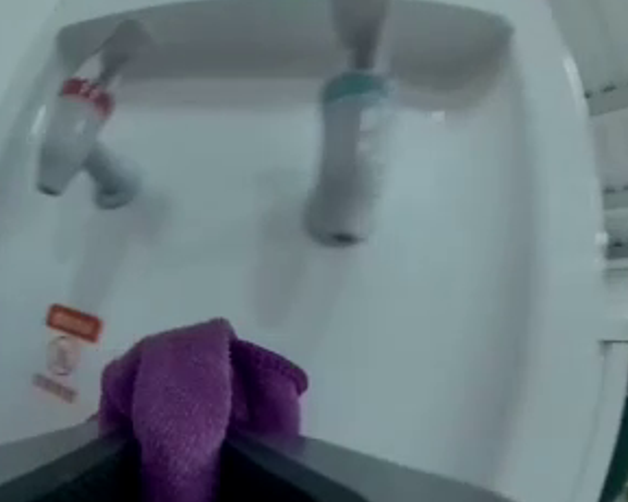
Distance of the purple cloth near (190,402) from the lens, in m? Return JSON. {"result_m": 0.080}
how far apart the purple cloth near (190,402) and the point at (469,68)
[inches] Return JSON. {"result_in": 7.1}
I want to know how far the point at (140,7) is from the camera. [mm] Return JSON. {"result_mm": 135}
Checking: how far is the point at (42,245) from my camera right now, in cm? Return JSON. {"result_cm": 13.2}
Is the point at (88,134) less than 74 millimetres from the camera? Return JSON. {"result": false}
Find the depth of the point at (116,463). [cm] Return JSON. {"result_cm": 6.4}
